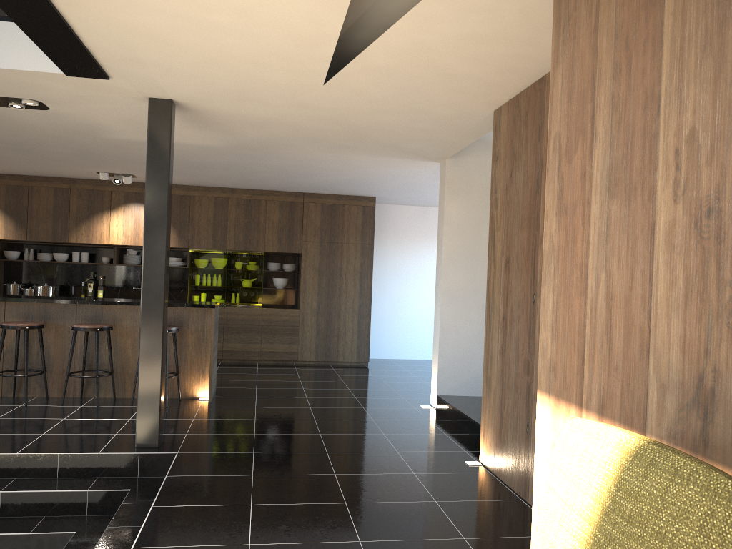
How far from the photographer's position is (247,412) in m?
6.31

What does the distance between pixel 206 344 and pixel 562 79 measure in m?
5.62

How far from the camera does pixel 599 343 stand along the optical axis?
5.53 feet

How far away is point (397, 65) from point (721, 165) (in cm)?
292

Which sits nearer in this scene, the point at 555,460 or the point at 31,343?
the point at 555,460

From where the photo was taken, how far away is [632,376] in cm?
153

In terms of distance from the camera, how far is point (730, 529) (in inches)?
34.6

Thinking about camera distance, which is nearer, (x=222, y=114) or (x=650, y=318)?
(x=650, y=318)

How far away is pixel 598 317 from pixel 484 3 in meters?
1.93

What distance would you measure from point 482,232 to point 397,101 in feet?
8.16

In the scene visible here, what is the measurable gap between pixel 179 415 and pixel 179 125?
2707 millimetres

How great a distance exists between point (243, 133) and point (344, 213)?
4.17m

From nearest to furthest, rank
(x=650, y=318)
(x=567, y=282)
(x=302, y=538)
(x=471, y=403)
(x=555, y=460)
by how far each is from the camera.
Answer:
(x=555, y=460) < (x=650, y=318) < (x=567, y=282) < (x=302, y=538) < (x=471, y=403)

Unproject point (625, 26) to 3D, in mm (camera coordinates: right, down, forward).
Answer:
(663, -658, 1622)

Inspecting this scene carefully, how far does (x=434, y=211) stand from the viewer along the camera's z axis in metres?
11.2

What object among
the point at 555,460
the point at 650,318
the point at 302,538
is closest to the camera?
the point at 555,460

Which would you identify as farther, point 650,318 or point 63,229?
point 63,229

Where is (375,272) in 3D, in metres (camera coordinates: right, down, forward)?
(0.17, -0.18, 11.02)

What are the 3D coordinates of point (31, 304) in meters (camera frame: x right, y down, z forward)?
(-3.48, 0.23, 6.61)

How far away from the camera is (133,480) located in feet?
15.3

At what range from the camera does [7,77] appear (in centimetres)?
450

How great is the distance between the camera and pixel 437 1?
300 centimetres

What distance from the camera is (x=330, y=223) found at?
32.8 ft
